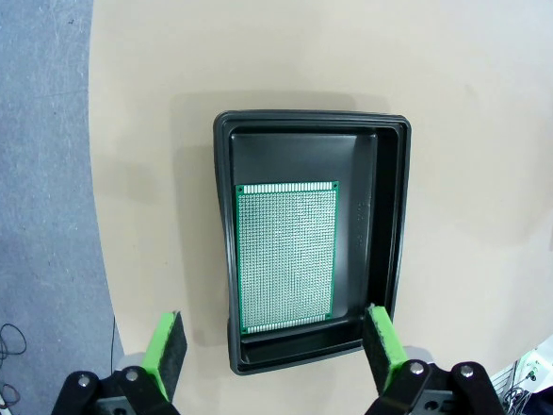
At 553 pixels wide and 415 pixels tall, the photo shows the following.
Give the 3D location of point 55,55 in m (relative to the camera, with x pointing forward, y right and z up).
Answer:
(0.857, -0.715, 0.496)

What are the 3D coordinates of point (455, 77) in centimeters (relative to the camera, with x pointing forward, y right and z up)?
(27.5, 16.9, 12.3)

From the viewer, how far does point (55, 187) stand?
0.95m

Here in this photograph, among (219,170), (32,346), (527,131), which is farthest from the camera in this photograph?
(32,346)

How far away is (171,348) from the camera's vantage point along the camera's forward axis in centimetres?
12.2

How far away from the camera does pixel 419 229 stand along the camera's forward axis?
29.5cm

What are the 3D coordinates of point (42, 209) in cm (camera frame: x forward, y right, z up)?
(94.7, -77.9, -0.5)

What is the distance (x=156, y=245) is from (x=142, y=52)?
13.3 centimetres

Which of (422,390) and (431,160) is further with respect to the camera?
(431,160)

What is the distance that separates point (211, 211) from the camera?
0.771ft

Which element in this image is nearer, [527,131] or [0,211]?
[527,131]

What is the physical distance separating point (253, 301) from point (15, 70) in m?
1.15

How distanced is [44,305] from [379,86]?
1.28 meters

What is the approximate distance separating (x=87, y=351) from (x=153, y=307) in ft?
3.82

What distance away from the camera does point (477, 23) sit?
0.893 feet

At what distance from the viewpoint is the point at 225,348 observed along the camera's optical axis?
0.856ft

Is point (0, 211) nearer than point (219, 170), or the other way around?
point (219, 170)

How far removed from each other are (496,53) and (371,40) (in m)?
0.17

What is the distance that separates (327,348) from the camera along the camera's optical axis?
0.26 metres

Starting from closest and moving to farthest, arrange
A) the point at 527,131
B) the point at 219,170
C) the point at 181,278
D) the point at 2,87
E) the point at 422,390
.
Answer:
the point at 422,390
the point at 219,170
the point at 181,278
the point at 527,131
the point at 2,87

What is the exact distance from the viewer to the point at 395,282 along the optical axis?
0.26 m

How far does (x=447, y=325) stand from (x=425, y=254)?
111 millimetres

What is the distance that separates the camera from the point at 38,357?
1.03 metres
